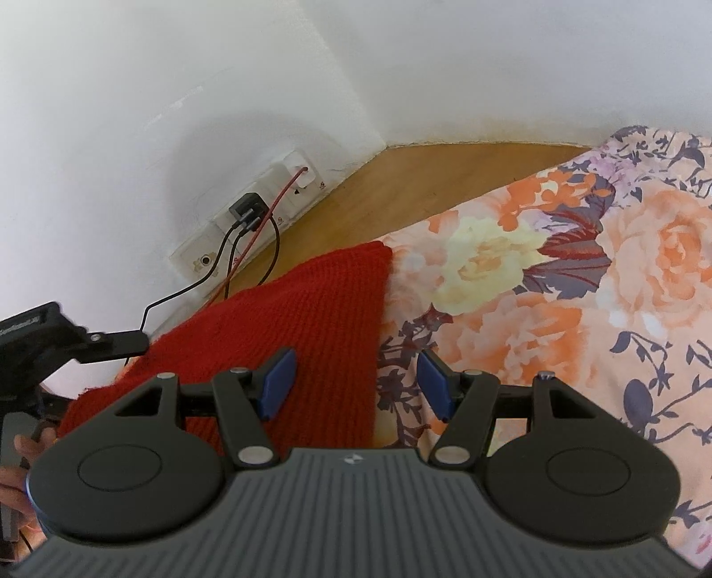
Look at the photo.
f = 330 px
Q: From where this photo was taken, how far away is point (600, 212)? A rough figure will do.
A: 9 in.
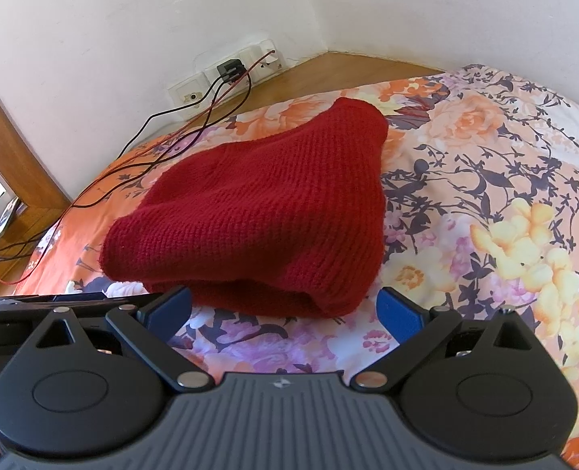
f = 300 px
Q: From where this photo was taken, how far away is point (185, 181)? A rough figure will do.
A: 11 in.
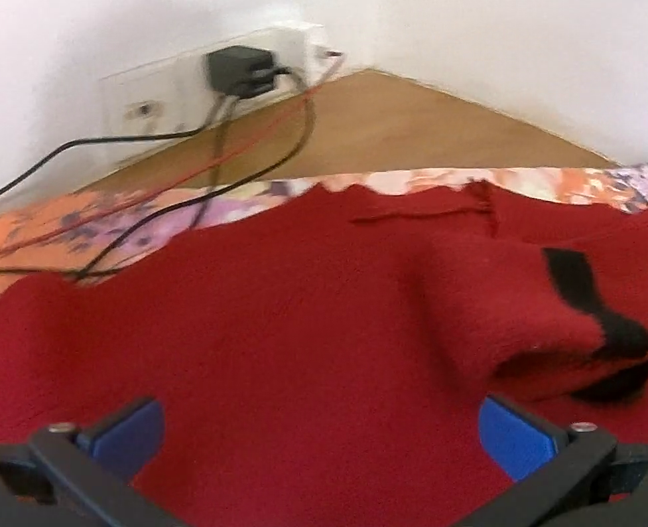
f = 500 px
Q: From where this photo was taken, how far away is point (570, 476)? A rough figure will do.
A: 3 in.
